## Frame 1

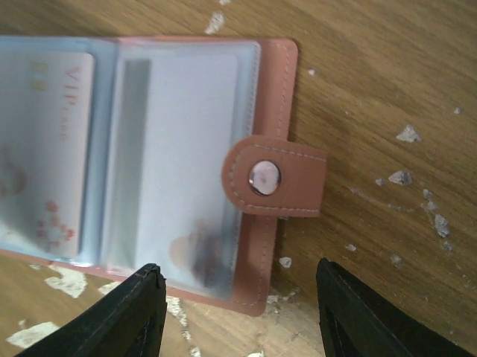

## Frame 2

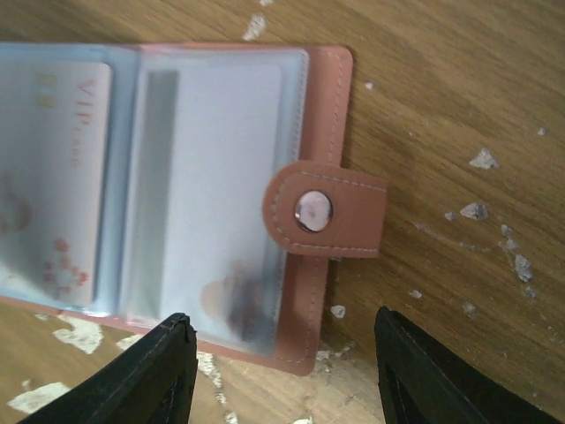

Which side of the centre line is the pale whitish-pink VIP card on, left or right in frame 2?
left
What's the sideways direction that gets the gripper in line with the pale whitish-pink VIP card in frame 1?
left
